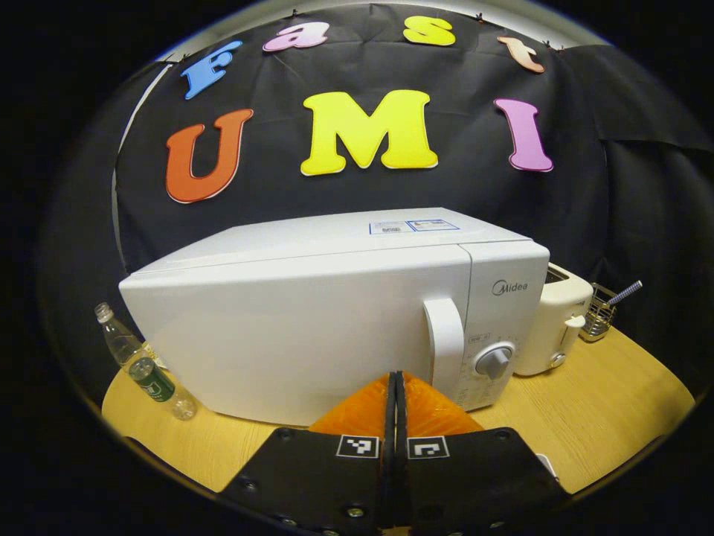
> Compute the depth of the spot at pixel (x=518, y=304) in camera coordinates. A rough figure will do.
0.15 meters
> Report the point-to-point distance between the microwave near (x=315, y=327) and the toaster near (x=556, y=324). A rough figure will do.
0.28 meters
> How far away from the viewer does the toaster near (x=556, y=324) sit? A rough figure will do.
0.21 meters
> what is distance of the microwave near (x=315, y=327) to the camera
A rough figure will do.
0.15 meters
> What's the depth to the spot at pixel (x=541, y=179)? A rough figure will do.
0.49 meters
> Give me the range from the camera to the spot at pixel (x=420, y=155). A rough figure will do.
0.53 meters
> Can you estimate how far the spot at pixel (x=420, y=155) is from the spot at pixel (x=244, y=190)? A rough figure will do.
0.47 meters
